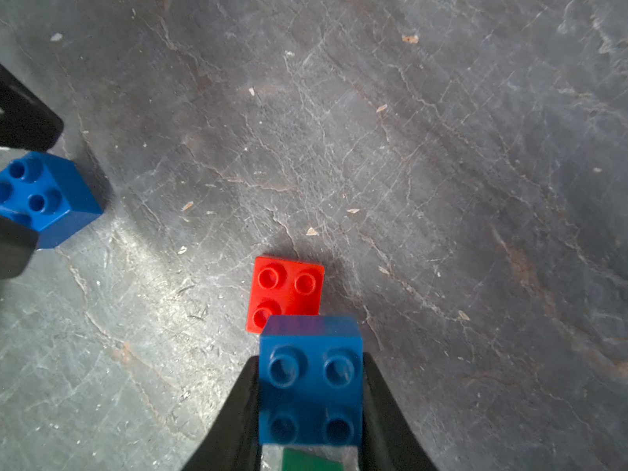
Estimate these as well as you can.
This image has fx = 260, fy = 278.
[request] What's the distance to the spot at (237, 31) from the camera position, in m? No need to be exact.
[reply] Somewhere near 0.14 m.
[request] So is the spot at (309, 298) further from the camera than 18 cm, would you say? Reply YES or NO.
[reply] NO
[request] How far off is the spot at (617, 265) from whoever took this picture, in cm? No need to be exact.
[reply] Close to 15 cm.
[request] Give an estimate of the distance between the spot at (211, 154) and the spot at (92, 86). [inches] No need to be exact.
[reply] Around 3 in.
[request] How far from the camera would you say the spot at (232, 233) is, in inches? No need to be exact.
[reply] The depth is 5 in.
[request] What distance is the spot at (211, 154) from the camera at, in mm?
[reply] 137 mm.
